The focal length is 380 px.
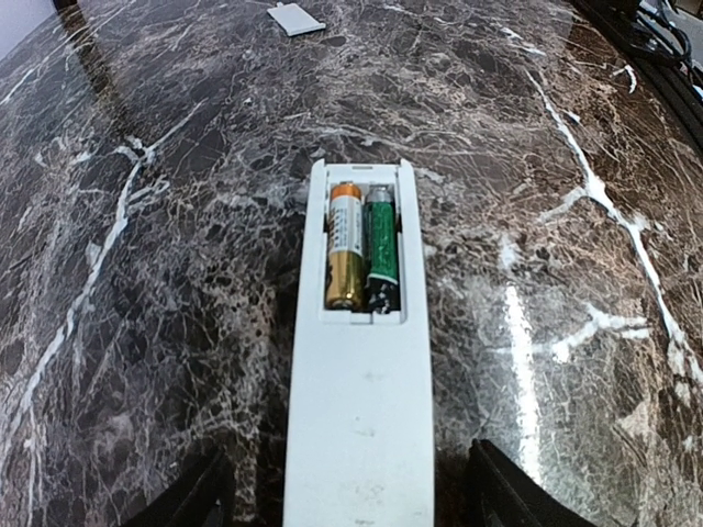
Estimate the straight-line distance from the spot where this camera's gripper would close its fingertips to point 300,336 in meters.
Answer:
0.038

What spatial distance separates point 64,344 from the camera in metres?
0.116

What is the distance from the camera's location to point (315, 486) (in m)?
0.076

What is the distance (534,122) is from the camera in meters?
0.170

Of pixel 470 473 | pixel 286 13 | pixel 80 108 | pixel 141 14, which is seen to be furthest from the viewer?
pixel 141 14

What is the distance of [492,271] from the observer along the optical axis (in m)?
0.127

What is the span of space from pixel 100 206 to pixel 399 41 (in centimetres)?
20.1

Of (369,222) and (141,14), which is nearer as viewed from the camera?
(369,222)

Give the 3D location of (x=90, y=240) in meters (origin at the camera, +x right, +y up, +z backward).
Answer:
(-0.111, 0.010, -0.140)

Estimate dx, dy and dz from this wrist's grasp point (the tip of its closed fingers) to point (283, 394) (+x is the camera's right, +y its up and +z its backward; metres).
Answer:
(-0.020, 0.015, -0.016)

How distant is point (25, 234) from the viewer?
14.5 cm

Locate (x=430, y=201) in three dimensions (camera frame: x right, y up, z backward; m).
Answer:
(0.034, 0.025, -0.144)

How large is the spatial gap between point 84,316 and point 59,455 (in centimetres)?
5.4

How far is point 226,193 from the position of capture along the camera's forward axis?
14.9 centimetres

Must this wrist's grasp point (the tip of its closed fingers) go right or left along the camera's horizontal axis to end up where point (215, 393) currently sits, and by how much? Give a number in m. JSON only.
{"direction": "left", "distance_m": 0.042}

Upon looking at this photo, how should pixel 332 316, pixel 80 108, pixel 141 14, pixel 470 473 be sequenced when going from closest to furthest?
pixel 470 473
pixel 332 316
pixel 80 108
pixel 141 14

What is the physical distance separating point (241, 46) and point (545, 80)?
19.9 centimetres

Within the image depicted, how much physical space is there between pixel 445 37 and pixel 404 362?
0.225 m

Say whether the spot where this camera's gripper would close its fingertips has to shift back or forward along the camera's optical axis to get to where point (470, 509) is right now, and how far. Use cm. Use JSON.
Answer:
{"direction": "back", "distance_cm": 2.4}

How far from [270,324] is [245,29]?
0.746 feet

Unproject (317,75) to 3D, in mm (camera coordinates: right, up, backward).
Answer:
(-14, 106, -193)

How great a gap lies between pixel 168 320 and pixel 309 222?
0.060 metres

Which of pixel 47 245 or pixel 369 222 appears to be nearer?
pixel 369 222

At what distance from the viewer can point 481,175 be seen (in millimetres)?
150

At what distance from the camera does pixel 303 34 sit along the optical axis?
8.72 inches

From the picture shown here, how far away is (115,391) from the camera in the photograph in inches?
4.25

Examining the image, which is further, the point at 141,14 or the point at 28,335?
the point at 141,14
